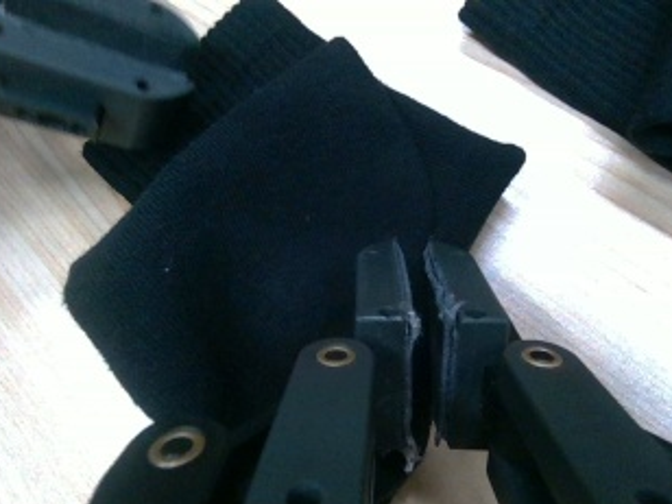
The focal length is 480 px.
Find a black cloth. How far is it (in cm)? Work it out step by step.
Location: (310, 169)
Edge pixels: (105, 356), (390, 89)
Size in the image = √((390 − 105)² + (356 − 89)²) = 391 px
Real size ≈ 8.4 cm
Distance = focal length × real size ÷ size in the image = 480 × 8.4 ÷ 391 = 10.3 cm
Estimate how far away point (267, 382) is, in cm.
9.7
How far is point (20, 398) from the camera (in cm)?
12.5
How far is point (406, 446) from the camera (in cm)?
8.1
